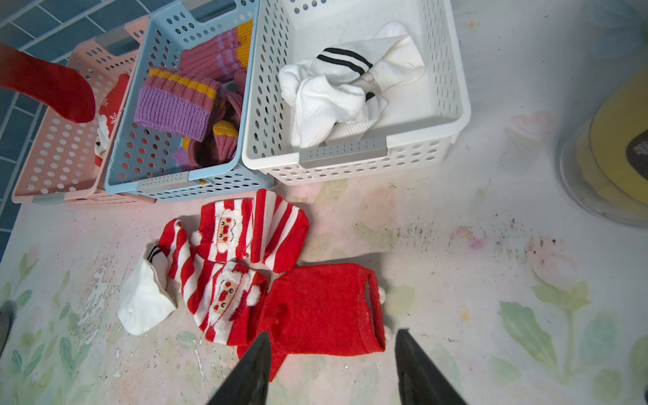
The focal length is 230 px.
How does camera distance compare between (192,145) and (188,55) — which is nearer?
(192,145)

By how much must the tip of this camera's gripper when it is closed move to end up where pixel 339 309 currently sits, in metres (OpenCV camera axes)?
(0.013, 0.047, 0.143)

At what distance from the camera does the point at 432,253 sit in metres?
0.238

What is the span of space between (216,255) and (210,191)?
85 mm

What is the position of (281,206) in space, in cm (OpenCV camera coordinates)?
(-5.8, -0.4, 29.5)

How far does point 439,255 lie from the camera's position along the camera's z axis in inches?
9.24

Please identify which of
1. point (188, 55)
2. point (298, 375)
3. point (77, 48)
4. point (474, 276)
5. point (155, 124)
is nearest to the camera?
point (474, 276)

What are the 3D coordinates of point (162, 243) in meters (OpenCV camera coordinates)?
(-0.251, 0.048, 0.347)

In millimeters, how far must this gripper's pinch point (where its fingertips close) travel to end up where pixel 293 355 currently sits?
192

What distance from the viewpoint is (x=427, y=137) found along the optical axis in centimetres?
18.4

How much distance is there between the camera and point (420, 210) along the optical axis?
252mm

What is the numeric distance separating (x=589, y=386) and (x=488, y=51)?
1.062ft

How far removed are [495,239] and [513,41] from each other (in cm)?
22.5

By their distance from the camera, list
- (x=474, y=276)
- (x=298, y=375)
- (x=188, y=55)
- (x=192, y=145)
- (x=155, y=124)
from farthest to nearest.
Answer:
1. (x=188, y=55)
2. (x=192, y=145)
3. (x=155, y=124)
4. (x=298, y=375)
5. (x=474, y=276)

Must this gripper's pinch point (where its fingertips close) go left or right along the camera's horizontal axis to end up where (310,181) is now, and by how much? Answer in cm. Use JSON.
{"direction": "left", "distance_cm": 2.1}

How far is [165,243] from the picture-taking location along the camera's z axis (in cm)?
34.5

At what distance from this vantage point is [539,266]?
208 mm

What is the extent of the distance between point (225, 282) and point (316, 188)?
0.154 metres

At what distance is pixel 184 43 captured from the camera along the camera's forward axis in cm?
40.9

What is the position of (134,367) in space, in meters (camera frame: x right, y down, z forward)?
(-0.267, 0.203, 0.314)

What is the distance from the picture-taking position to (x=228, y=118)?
33.9cm

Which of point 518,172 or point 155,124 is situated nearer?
point 518,172

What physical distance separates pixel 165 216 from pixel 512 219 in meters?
0.471

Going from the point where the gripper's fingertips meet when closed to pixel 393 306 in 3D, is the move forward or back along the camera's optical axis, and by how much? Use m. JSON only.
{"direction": "forward", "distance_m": 0.141}

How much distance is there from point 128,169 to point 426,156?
391 mm

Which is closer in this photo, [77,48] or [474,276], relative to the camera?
[474,276]

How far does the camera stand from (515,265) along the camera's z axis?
0.213 m
